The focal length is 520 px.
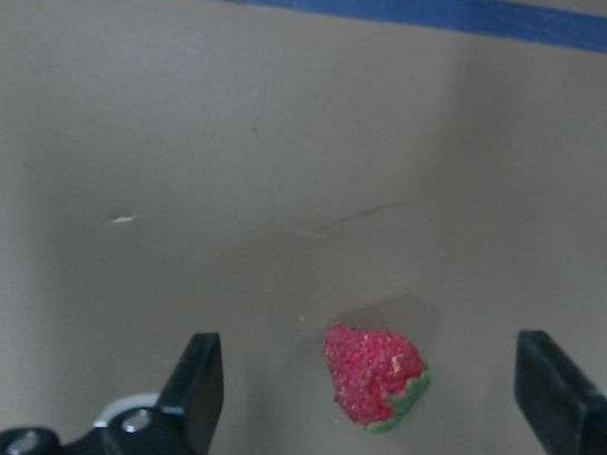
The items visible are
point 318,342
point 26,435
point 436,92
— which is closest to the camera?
point 26,435

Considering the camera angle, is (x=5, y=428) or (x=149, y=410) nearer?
(x=149, y=410)

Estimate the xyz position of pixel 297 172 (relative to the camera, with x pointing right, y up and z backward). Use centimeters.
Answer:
(-0.2, 1.7, -16.3)

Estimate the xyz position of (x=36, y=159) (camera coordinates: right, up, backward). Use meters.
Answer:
(-0.080, 0.020, -0.161)

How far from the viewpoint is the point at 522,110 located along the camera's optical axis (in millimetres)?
157

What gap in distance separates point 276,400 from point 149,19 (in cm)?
13.3

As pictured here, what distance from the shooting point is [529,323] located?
182mm

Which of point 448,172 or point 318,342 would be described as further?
point 318,342

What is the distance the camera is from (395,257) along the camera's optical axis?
0.173 m

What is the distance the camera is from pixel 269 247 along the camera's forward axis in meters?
0.171

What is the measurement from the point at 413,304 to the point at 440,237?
1.02 inches

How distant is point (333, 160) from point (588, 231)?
0.089 m

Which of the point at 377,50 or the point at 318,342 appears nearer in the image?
the point at 377,50

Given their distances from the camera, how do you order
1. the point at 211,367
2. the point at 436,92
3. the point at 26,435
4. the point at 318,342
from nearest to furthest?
the point at 26,435 < the point at 211,367 < the point at 436,92 < the point at 318,342

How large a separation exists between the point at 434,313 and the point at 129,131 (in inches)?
4.56

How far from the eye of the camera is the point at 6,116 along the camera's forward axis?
0.513ft

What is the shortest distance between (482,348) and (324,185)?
0.084 meters

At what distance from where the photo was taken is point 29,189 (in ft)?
0.538

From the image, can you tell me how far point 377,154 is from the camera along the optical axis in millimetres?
161

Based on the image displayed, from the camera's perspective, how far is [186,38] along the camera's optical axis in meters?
0.149

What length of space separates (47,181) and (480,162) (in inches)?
5.26

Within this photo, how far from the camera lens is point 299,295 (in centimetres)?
17.8

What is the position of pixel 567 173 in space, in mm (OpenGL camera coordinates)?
(85, 17, -164)
